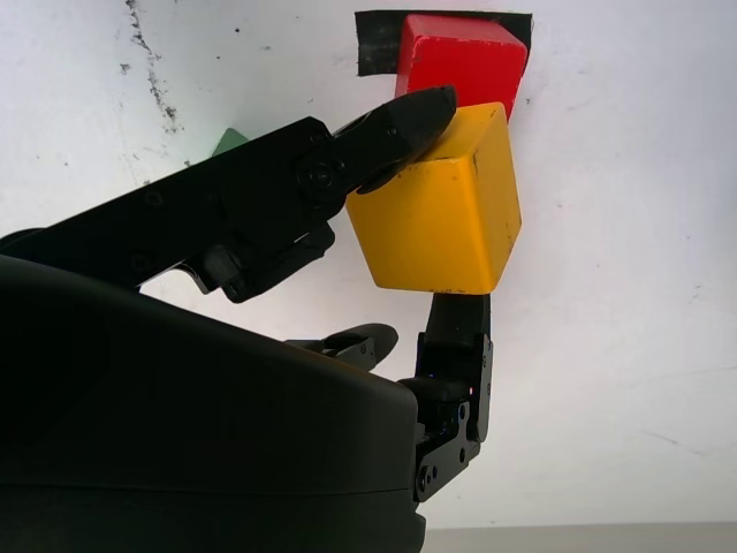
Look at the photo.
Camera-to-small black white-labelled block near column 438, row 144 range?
I can't answer that: there isn't a small black white-labelled block in the photo.
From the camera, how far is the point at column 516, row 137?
25.7 centimeters
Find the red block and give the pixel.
column 461, row 60
